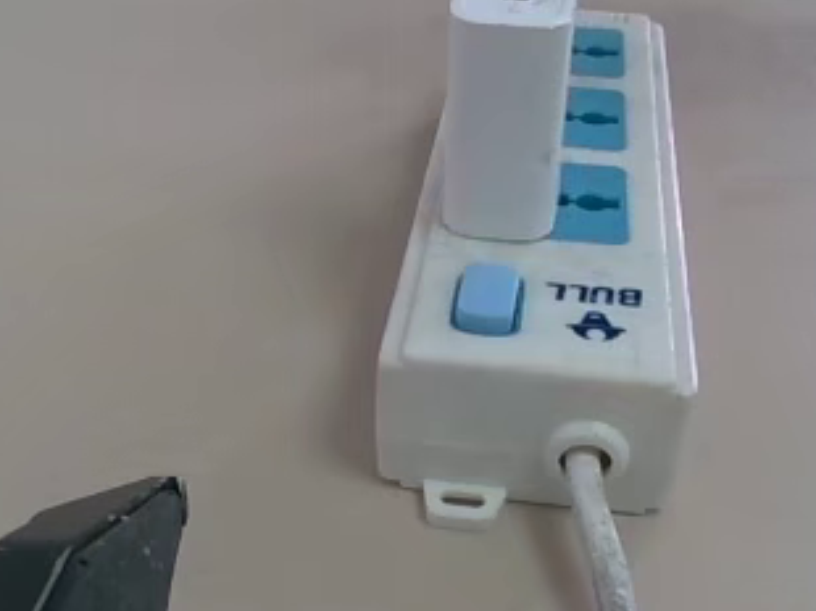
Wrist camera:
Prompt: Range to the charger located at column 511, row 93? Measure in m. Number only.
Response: 0.184

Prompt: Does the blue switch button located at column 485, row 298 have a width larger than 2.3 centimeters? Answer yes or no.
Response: No

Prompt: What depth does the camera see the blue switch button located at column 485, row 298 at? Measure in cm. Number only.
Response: 18.8

